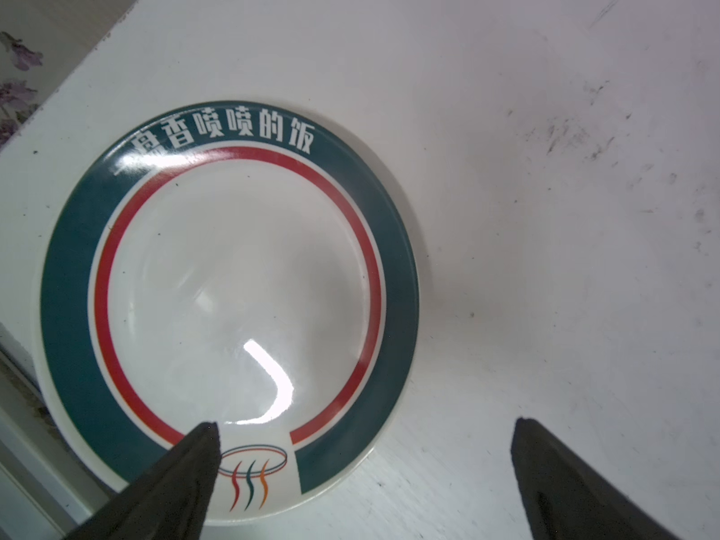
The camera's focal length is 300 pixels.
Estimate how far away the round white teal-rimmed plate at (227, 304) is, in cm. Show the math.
Physical size ≈ 17.5 cm
Edge pixels: (49, 242), (406, 376)
Apparent size = √((406 − 49)² + (376 − 242)²) = 381 px
Distance = focal length × physical size ÷ apparent size = 300 × 17.5 ÷ 381 = 13.8 cm
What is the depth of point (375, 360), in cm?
14.4
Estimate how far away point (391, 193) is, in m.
0.154
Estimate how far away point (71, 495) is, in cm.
15.3
